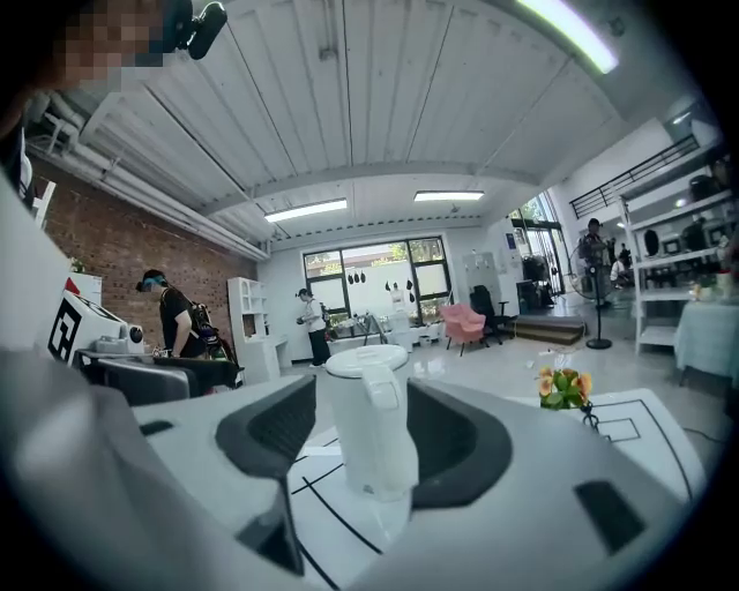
Quick sanity check: point (434, 155) more than 4 feet out from the camera?
A) No
B) Yes
B

Pick the farther one: point (487, 296) or point (291, 202).
A) point (291, 202)
B) point (487, 296)
B

Looking at this photo, is point (401, 187) farther from the camera than point (319, 336)?
A) No
B) Yes
A

Please report the distance between the lens and point (262, 222).
A) 9 feet
B) 58 feet
C) 31 feet
D) 17 feet
A

If you stretched a string from point (262, 222) straight to point (319, 336), how long would it be?
A) 5 feet
B) 8 feet
B

Between point (291, 202) and point (434, 155), how far is it?
A) 3 feet
B) 7 feet
C) 5 feet
D) 4 feet
B

How much is the distance from point (401, 187) to point (420, 365)?
A) 19 feet
B) 4 feet
C) 9 feet
C

Is the gap between the camera and point (420, 365) smaller than 10 feet?
A) Yes
B) No
A

